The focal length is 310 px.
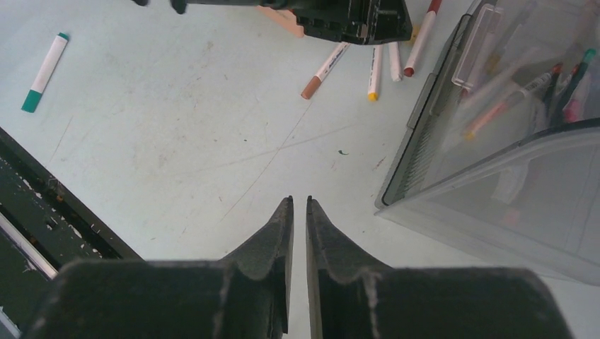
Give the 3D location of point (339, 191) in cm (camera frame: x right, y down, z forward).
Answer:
(4.5, 2.7, 36.8)

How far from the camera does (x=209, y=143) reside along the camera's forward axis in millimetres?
392

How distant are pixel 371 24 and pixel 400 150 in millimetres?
176

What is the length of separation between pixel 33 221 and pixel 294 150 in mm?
344

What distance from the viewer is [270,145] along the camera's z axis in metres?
0.386

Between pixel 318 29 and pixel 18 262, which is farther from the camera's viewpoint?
pixel 18 262

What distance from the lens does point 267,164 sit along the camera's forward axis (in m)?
0.381

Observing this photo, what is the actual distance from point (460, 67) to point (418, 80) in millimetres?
183

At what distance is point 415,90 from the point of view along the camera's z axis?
0.389m

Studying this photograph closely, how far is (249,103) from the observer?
15.75 inches

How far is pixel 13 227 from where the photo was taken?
0.383m

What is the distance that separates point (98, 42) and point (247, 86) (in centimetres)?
23.6

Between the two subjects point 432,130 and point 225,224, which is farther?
point 225,224

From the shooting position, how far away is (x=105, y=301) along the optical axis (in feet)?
0.101

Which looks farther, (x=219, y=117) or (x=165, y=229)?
(x=219, y=117)

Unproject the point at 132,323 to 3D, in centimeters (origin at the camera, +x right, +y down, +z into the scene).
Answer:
(-1.7, 1.5, 3.0)

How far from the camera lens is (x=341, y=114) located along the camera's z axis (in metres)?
0.388
